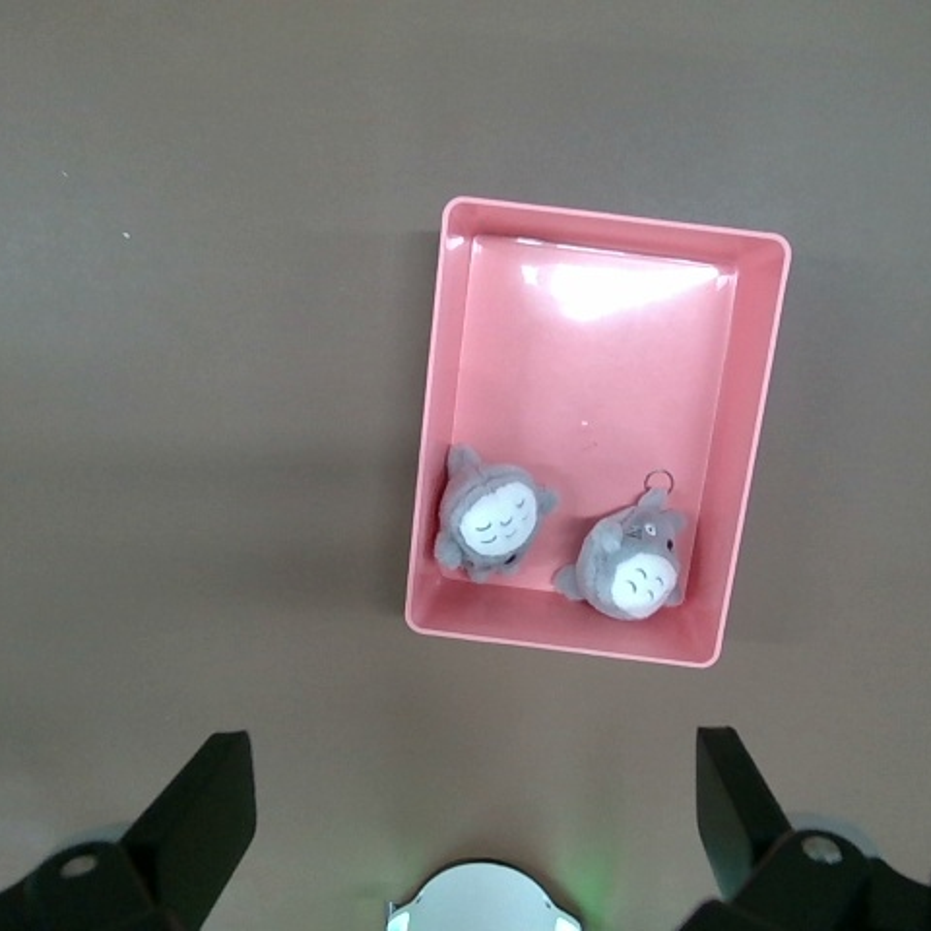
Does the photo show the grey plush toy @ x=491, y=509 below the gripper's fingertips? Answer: no
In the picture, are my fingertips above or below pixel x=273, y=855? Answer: above
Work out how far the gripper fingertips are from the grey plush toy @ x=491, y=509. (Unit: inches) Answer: 16.8 inches
